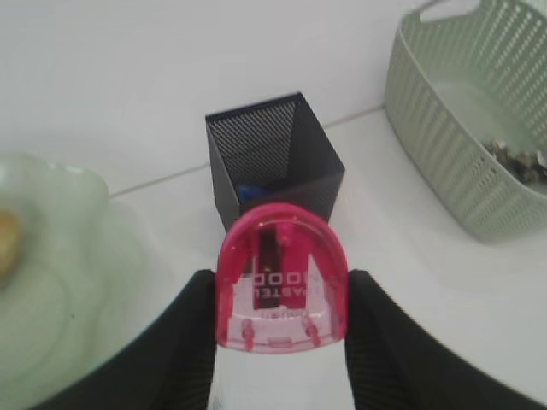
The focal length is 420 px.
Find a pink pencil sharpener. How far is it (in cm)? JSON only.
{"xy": [282, 275], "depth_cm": 11.7}
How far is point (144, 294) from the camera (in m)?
0.32
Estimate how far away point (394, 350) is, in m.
0.08
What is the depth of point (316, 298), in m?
0.12
